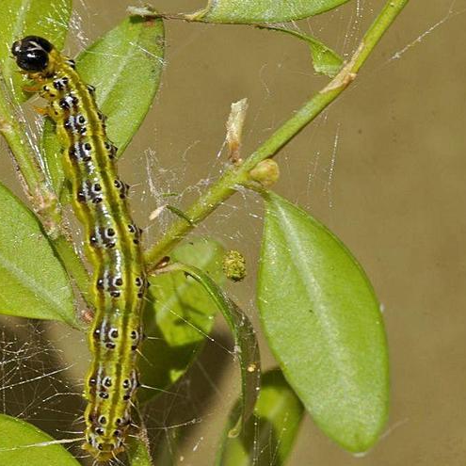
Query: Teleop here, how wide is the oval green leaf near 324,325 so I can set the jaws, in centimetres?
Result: 0.8
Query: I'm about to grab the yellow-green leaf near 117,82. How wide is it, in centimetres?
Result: 0.7
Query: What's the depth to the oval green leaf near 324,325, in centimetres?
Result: 9.4
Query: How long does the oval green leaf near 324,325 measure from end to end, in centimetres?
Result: 1.9
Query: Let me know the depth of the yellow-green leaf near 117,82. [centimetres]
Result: 10.9
